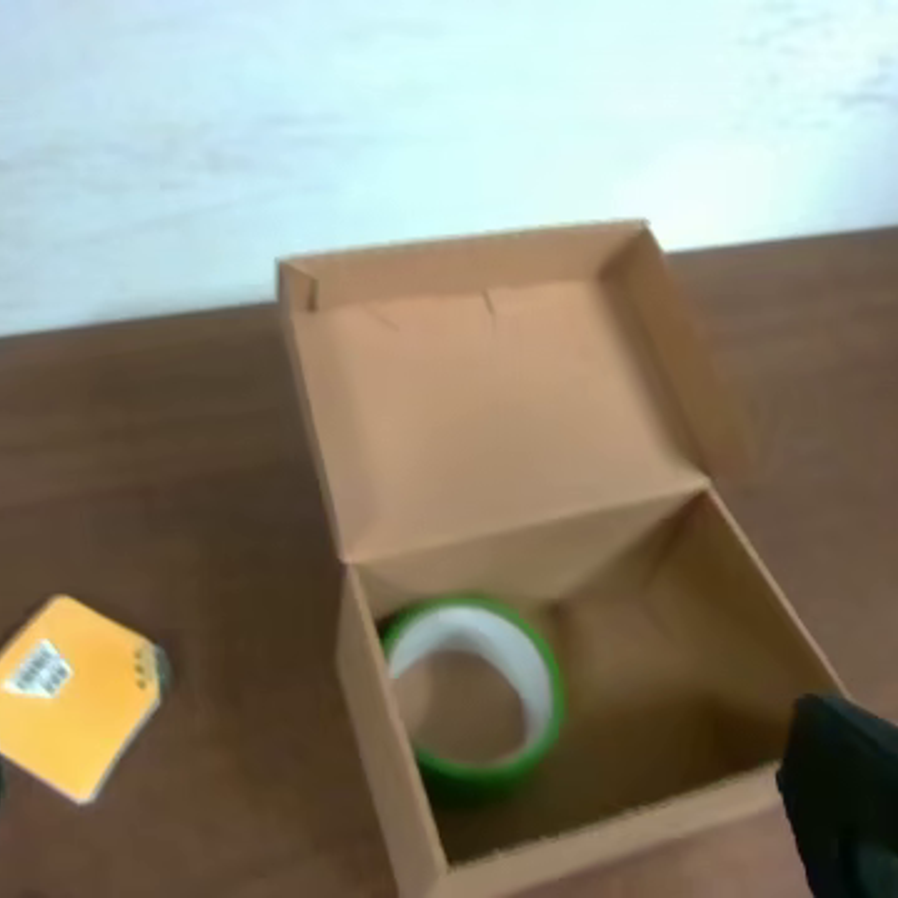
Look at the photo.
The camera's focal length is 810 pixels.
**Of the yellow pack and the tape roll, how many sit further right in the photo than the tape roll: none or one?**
none

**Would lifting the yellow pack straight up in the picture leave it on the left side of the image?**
yes

